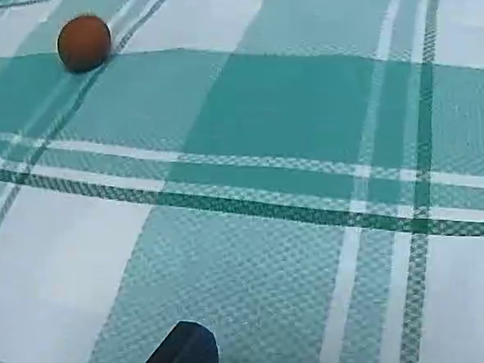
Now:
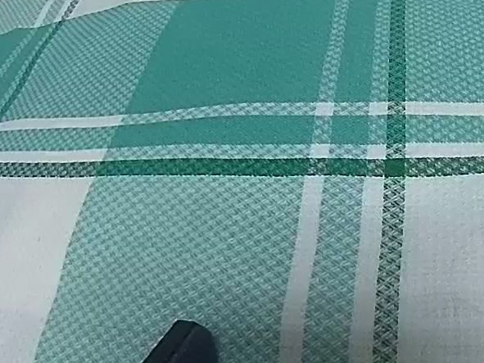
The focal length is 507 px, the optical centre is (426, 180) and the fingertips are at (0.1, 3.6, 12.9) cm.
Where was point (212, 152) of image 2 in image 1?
[263, 197]
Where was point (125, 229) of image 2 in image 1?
[184, 253]
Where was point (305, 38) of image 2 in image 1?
[345, 105]
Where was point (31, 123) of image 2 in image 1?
[88, 146]
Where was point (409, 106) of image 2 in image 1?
[433, 175]
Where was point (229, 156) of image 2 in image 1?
[279, 202]
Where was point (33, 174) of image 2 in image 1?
[91, 194]
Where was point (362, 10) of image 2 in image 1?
[395, 86]
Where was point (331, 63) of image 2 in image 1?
[368, 131]
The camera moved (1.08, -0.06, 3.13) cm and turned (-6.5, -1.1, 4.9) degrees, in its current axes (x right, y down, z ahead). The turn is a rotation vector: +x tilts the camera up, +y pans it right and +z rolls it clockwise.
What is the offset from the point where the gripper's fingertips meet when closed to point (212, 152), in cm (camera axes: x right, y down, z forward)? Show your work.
Same point in image 1: (263, 197)
Lens distortion: too large to triangulate
Depth by eye ≈ 14.7 cm
Right of the camera ≈ -6.6 cm
Down from the camera ≈ -0.9 cm
Offset = (right, down, depth) - fingertips = (-6.6, -0.9, 14.7) - (0.1, 3.6, 12.9) = (-6.7, -4.5, 1.8) cm
Would closing now pinch that exact spot? no
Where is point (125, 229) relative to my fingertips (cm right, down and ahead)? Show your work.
Same point in image 1: (184, 253)
Lens distortion: too large to triangulate
Depth by eye ≈ 13.0 cm
Right of the camera ≈ -8.9 cm
Down from the camera ≈ 1.4 cm
Offset = (right, down, depth) - fingertips = (-8.9, 1.4, 13.0) - (0.1, 3.6, 12.9) = (-9.0, -2.2, 0.1) cm
Would closing now pinch that exact spot? no
